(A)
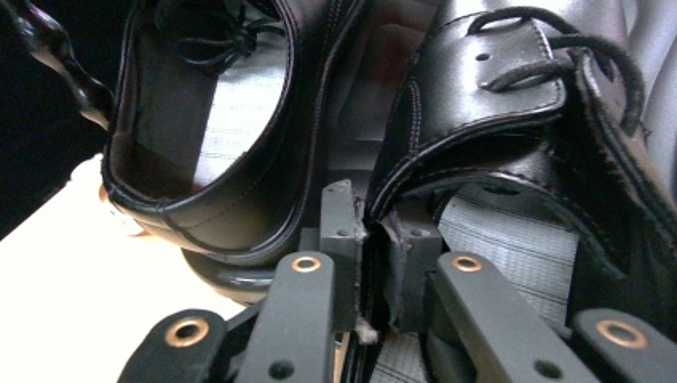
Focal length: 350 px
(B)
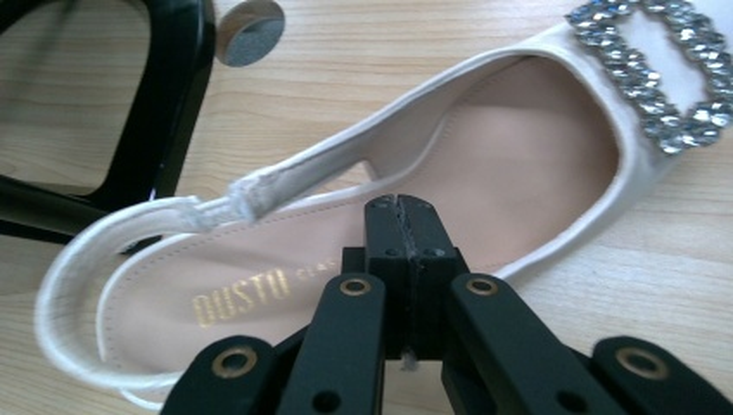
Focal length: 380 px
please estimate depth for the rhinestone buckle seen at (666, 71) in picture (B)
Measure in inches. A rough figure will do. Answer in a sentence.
The distance from the camera to the rhinestone buckle seen at (666, 71) in picture (B) is 5 in.
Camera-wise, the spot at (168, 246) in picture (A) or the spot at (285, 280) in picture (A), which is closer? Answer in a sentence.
Comparing the spot at (168, 246) in picture (A) with the spot at (285, 280) in picture (A), the nearer to the camera is the spot at (285, 280) in picture (A).
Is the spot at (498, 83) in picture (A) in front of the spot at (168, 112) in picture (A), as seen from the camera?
yes
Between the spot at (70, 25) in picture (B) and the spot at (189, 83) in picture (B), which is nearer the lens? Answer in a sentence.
Comparing how far the spot at (189, 83) in picture (B) and the spot at (70, 25) in picture (B) are from the camera, the nearer is the spot at (189, 83) in picture (B).
